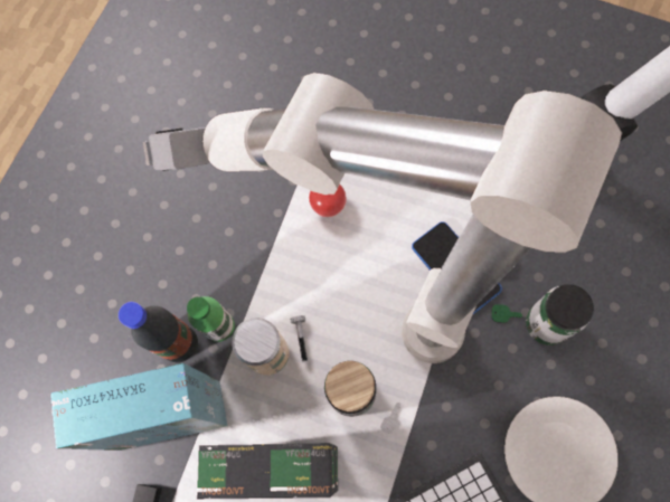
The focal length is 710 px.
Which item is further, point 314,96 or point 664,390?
point 664,390

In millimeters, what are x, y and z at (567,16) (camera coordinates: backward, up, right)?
(-1226, 404, 400)

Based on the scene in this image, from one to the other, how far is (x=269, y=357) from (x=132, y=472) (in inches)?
11.38

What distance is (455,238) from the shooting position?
1.115 m

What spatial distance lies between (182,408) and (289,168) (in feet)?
1.265

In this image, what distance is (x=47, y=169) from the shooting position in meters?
1.193

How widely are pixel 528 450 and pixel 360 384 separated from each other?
0.884 ft

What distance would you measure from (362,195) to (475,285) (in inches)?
20.38

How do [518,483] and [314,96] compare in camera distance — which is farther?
[518,483]

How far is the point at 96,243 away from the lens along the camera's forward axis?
1.152 meters

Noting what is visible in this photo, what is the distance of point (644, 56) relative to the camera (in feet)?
3.929

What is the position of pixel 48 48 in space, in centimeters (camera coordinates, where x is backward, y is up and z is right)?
(-213.3, 60.9, -86.2)

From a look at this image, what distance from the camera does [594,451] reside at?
1.020 metres

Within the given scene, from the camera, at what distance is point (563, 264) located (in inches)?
43.51

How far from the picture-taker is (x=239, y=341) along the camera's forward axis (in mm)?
971

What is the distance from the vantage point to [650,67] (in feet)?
2.932
